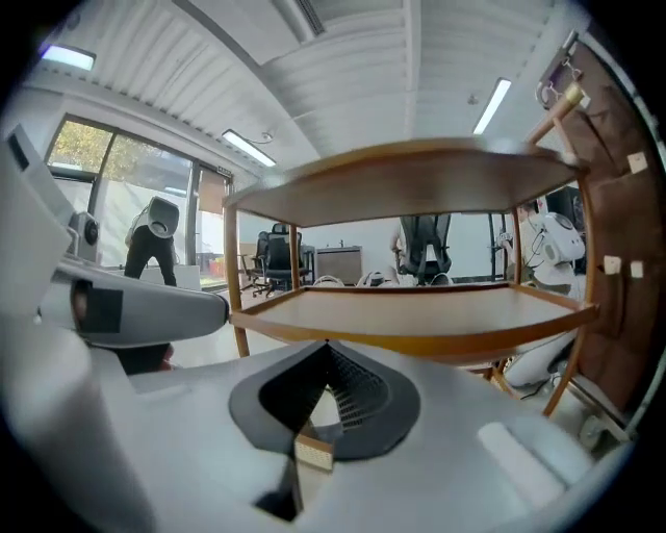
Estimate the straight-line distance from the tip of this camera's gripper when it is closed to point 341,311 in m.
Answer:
0.218

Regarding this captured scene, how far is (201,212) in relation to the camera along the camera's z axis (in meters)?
2.414

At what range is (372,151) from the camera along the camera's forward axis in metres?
0.148

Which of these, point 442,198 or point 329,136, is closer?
point 442,198

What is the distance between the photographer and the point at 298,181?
0.196m

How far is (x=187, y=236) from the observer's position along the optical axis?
2.179 m

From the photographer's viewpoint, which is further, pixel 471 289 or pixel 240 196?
pixel 471 289

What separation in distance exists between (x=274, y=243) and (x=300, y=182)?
2154 mm

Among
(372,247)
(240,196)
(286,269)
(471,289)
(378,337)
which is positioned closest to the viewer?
(378,337)

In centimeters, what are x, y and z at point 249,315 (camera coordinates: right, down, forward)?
(-13.5, 8.7, 23.8)

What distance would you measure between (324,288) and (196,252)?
10.159 feet

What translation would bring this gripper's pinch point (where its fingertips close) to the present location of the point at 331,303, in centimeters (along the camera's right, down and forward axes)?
(1.0, 4.2, 26.2)

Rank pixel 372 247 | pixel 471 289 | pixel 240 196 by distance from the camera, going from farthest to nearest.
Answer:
1. pixel 372 247
2. pixel 471 289
3. pixel 240 196

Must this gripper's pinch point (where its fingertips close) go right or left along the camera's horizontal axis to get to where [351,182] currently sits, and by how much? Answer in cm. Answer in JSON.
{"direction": "right", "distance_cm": 3.7}

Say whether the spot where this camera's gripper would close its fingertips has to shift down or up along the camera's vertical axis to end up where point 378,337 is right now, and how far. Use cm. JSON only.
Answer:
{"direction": "down", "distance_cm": 3.0}

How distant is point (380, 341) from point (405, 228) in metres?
1.536

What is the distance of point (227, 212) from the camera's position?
0.862 ft

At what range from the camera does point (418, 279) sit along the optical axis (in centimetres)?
142.2

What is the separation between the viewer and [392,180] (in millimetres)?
200

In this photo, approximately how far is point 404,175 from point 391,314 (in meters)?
0.239

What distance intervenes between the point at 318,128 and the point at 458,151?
3.147m

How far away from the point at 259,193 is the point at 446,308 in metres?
0.404

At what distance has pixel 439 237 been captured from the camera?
1.353 meters

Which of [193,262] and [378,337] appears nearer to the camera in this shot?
[378,337]

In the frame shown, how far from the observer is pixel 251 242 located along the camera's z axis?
3246 millimetres

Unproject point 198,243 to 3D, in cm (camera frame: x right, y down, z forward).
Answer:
(-244.9, -38.9, 238.5)

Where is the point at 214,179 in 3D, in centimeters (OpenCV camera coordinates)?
(-240.5, -176.4, 259.1)
